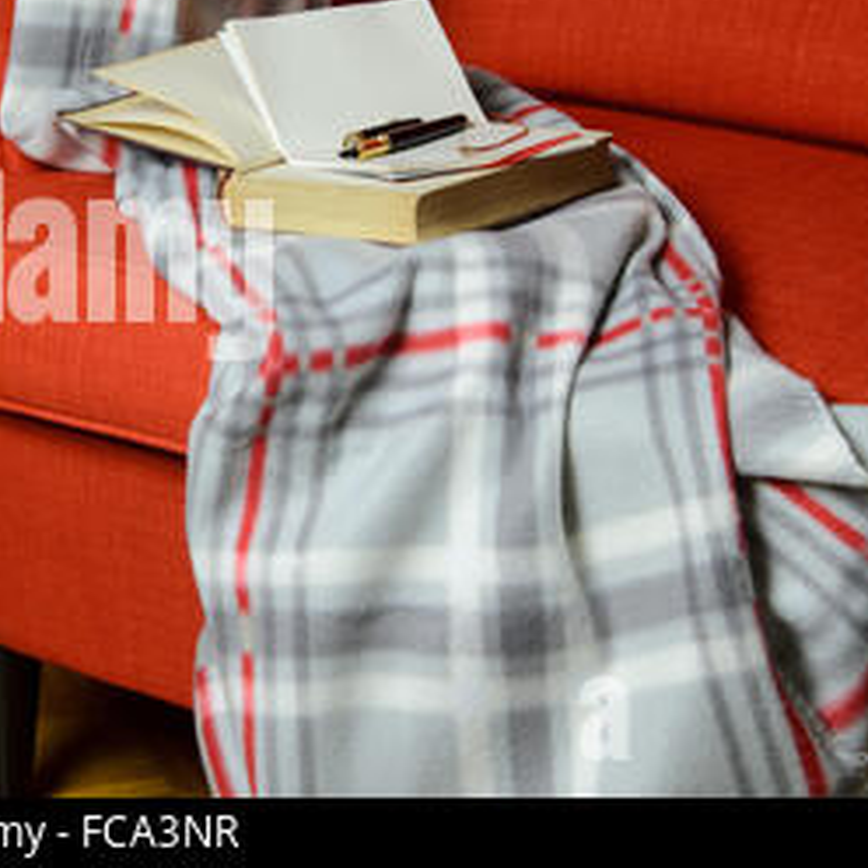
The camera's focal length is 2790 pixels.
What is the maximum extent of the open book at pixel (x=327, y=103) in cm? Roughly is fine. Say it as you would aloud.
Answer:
Twenty-nine centimetres
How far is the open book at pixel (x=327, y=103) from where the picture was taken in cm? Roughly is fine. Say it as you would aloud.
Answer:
One hundred sixty centimetres
